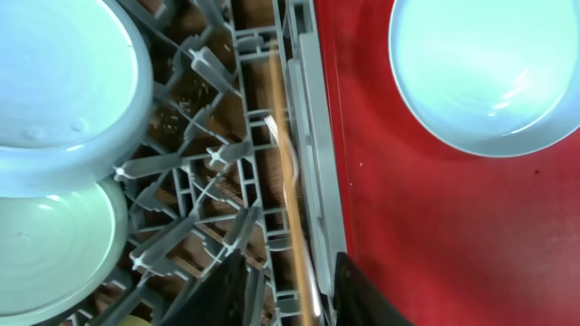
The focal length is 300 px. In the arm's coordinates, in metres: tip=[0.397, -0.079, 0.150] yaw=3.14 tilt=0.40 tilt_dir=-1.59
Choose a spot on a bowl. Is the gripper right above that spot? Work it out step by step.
Bowl: at (77, 71)
Going straight down, the gripper lands at: (288, 197)
Gap right in the image ≈ -0.094 m
Gap up in the image ≈ 0.072 m
Image right, in the arm's axes = (cos(yaw), sin(yaw)) = (cos(3.14), sin(3.14)) = (-1.000, 0.002)
Image up, in the arm's axes = (-sin(yaw), cos(yaw)) = (-0.002, -1.000)
Move = gap right * image right + gap up * image up = -0.094 * (-1.000, 0.002) + 0.072 * (-0.002, -1.000) = (0.094, -0.072) m
Target = tip + move = (0.397, -0.079) + (0.094, -0.072) = (0.491, -0.151) m
Distance to move = sqrt(0.094^2 + (-0.072)^2) = 0.118 m
Lined up (within 0.02 m)? 0.118 >= 0.02, so no
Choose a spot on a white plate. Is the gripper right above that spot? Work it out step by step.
White plate: at (63, 231)
Going straight down, the gripper lands at: (288, 197)
Gap right in the image ≈ -0.126 m
Gap up in the image ≈ -0.009 m
Image right, in the arm's axes = (cos(yaw), sin(yaw)) = (cos(3.14), sin(3.14)) = (-1.000, 0.002)
Image up, in the arm's axes = (-sin(yaw), cos(yaw)) = (-0.002, -1.000)
Move = gap right * image right + gap up * image up = -0.126 * (-1.000, 0.002) + (-0.009) * (-0.002, -1.000) = (0.126, 0.009) m
Target = tip + move = (0.397, -0.079) + (0.126, 0.009) = (0.523, -0.070) m
Distance to move = sqrt(0.126^2 + 0.009^2) = 0.126 m
Lined up (within 0.02 m)? 0.126 >= 0.02, so no
